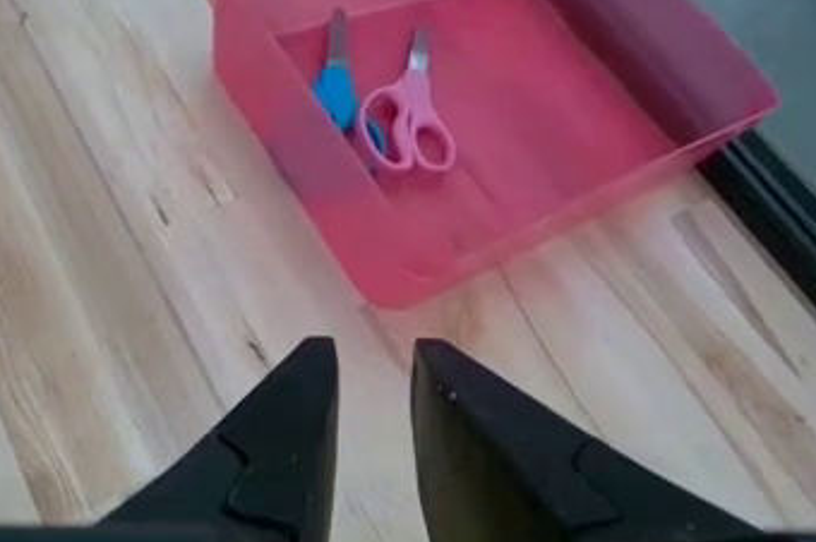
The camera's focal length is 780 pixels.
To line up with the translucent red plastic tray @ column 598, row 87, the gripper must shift right.
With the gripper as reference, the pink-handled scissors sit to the right.
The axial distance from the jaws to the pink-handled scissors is 31.7 centimeters.
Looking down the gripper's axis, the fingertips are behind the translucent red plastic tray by 38.5 centimeters.
